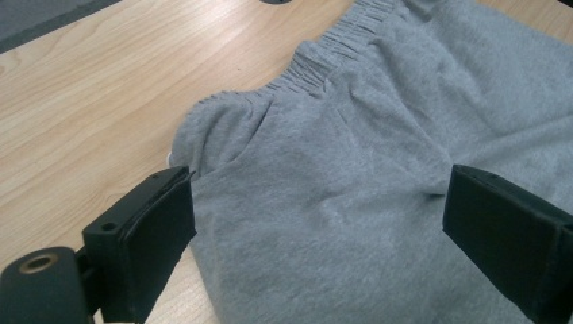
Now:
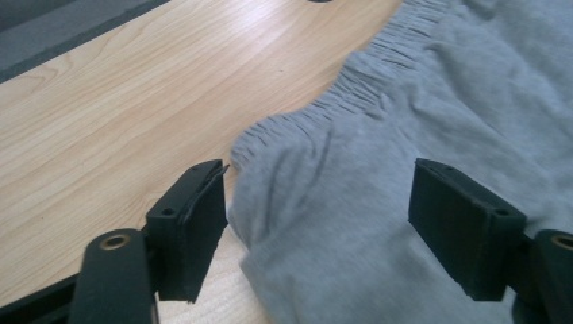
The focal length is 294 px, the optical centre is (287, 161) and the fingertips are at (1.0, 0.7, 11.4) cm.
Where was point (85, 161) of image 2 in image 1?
[39, 159]
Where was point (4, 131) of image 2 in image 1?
out of view
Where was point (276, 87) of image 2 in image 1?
[234, 84]
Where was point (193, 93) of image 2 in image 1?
[152, 91]
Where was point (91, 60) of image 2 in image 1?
[41, 57]
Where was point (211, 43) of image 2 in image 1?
[169, 42]
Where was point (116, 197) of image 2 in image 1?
[75, 194]
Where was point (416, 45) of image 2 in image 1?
[362, 40]
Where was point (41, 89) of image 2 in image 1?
out of view
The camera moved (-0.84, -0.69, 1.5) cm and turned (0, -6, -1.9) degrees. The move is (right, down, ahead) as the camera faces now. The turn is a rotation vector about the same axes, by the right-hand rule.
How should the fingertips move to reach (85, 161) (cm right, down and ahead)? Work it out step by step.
Match in image 1: (39, 159)
Lens distortion: small
Without the rotation = (39, 159) rotated by (0, 6, 1.9) degrees = (88, 152)
Parallax in y = 152 − 161 = -9 px, too small to triangulate
Estimated depth ≈ 21.3 cm
Right of the camera ≈ -14.8 cm
Down from the camera ≈ 0.0 cm
Offset = (right, down, depth) − fingertips = (-14.8, 0.0, 21.3) − (1.0, 0.7, 11.4) = (-15.8, -0.7, 9.9) cm
Between the fingers? no
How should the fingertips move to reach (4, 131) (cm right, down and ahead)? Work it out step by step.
Match in image 1: out of view, so can't triangulate
Estimated depth ≈ 22.5 cm
Right of the camera = (x − centre x) × depth / focal length = (4 − 287) × 22.5 / 294 = -21.7 cm
Down from the camera = (y − centre y) × depth / focal length = (131 − 161) × 22.5 / 294 = -2.3 cm
Offset = (right, down, depth) − fingertips = (-21.7, -2.3, 22.5) − (1.0, 0.7, 11.4) = (-22.7, -3.0, 11.1) cm
Between the fingers? no
